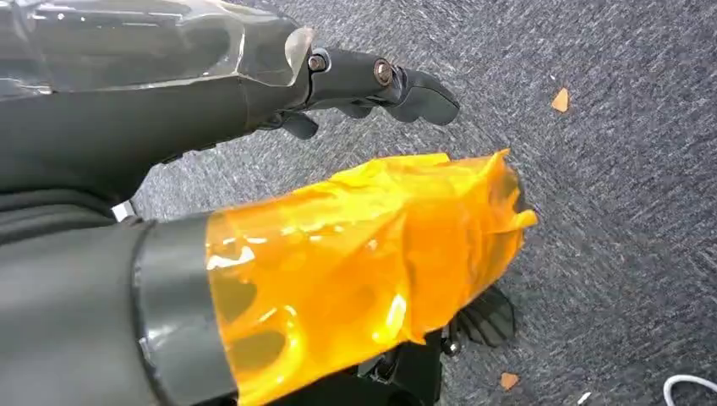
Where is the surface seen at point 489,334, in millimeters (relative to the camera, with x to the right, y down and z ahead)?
(189, 196, 545)

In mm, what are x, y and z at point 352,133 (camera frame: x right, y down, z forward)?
(-25, -141, 711)

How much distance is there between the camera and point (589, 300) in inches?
19.21

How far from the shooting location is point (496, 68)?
0.567 m

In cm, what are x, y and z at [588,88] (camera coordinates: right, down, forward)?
(31.1, -16.2, 49.7)

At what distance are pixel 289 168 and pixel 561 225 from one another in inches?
21.27

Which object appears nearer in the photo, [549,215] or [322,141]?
[549,215]

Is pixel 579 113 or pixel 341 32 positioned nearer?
pixel 579 113

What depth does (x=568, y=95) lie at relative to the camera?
511 millimetres

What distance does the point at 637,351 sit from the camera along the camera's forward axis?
460mm

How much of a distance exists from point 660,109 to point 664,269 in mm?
202

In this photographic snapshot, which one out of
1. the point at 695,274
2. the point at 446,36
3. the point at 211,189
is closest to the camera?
the point at 695,274

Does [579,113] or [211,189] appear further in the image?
[211,189]

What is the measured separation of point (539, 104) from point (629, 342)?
34.4 cm

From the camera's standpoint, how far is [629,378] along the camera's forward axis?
1.520 feet

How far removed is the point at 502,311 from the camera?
537mm

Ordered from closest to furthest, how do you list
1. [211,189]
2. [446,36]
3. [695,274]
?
[695,274], [446,36], [211,189]

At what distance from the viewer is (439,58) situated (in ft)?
2.030

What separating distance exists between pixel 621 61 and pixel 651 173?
0.156 metres

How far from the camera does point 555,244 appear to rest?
0.513m

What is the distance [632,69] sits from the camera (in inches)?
18.57

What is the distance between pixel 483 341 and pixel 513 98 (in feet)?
1.229

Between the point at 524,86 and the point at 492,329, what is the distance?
14.53 inches
